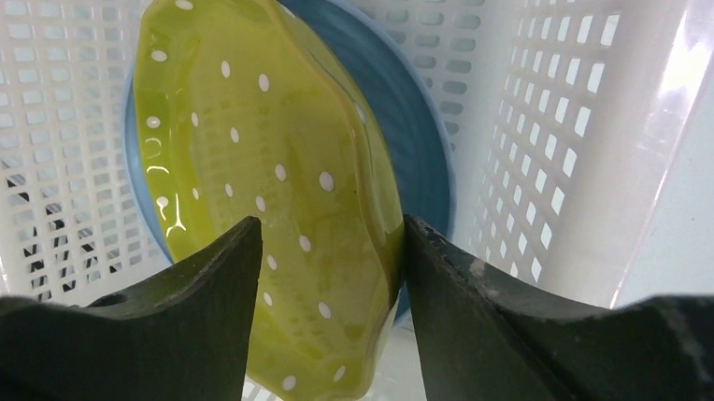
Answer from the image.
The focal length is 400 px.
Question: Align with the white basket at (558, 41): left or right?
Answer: Right.

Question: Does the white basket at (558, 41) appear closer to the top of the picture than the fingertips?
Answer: Yes.

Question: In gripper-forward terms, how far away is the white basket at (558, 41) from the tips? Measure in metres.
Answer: 0.024 m.

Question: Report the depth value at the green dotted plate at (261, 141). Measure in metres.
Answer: 0.161 m.

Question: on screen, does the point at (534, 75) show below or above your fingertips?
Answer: Above.

